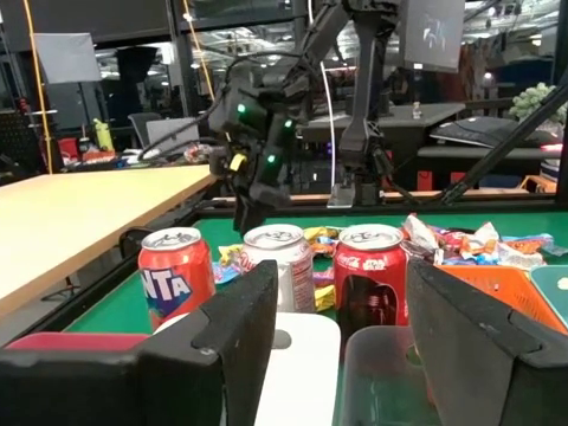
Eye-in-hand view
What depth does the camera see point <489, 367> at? Around 7 centimeters.
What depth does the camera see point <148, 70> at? Around 352 centimeters.
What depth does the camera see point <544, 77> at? Around 338 centimeters.
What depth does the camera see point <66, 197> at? Around 105 centimeters.
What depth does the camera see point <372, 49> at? Around 67 centimeters.
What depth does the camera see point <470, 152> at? Around 97 centimeters.
